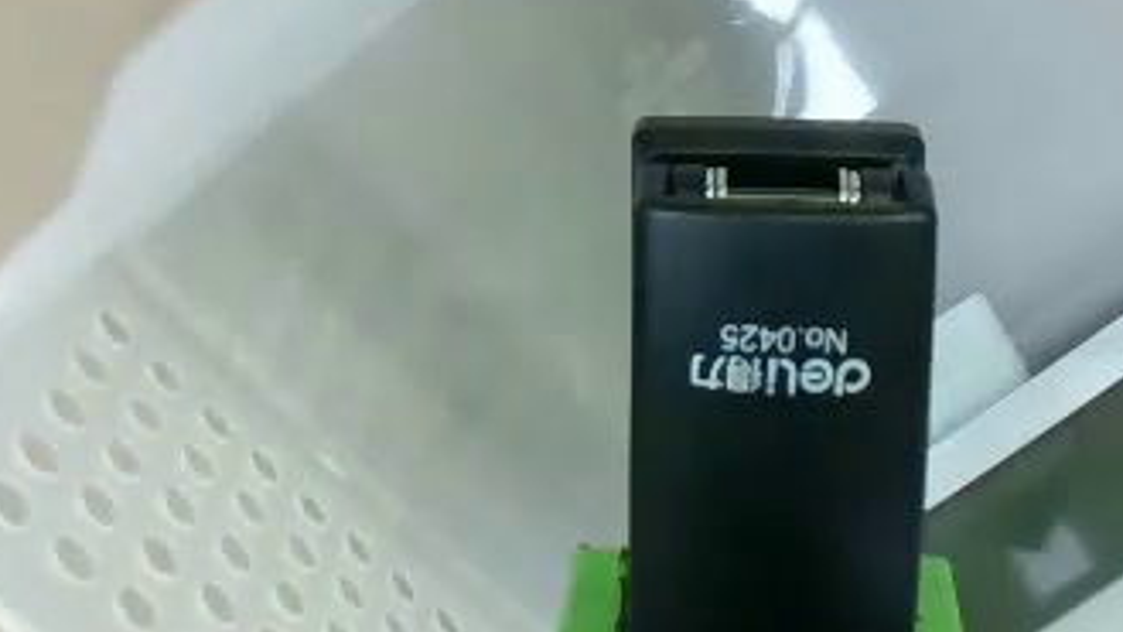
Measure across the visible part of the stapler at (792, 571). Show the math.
True size ≈ 2.6 cm
Edges: (629, 568), (915, 575)
Size in pixels = √((915 − 629)² + (575 − 568)²) = 286 px
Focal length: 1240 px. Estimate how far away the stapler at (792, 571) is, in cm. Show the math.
Distance from the camera = focal length × true size ÷ size in pixels = 1240 × 2.6 ÷ 286 = 11.3 cm
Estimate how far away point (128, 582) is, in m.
0.17
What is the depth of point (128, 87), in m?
0.19
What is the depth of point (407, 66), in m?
0.20
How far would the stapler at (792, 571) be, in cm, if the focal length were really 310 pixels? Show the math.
Distance from the camera = focal length × true size ÷ size in pixels = 310 × 2.6 ÷ 286 = 2.8 cm
